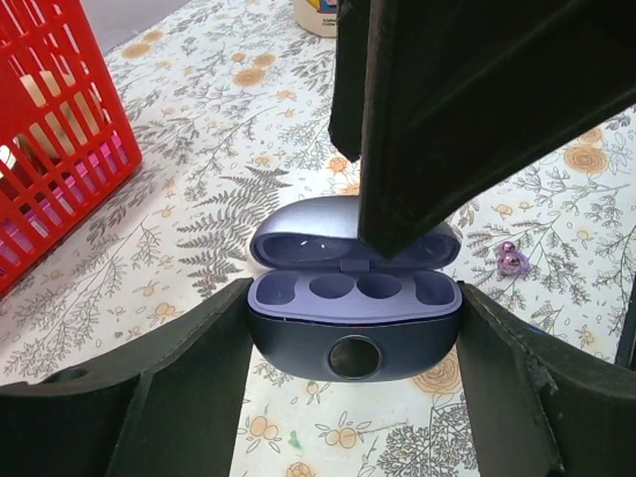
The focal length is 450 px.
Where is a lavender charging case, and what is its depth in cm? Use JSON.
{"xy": [342, 313], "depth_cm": 12.4}
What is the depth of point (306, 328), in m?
0.123
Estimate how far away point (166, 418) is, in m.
0.079
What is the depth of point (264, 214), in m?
0.424
